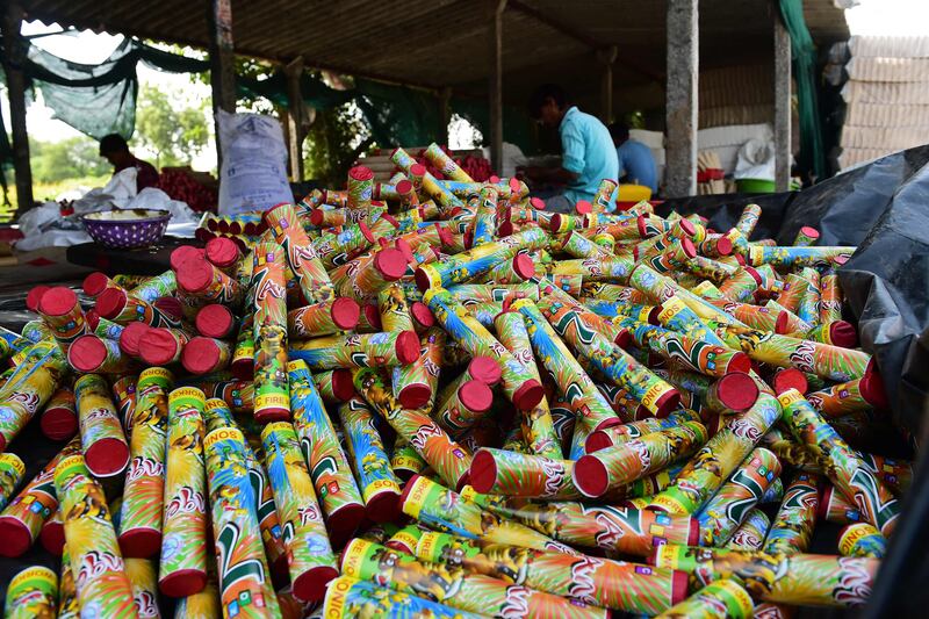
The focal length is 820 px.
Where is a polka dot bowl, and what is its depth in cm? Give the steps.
Location: (127, 227)
Endpoints: (85, 228), (166, 227)
Size in pixels = sqrt((166 - 85)^2 + (228 - 227)^2) = 81 px
True size: about 34.4 cm
Depth = focal length * true size / size in pixels = 820 * 34.4 / 81 = 348.2 cm
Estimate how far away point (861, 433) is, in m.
2.26
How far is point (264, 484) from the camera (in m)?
2.06
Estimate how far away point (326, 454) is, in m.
2.09
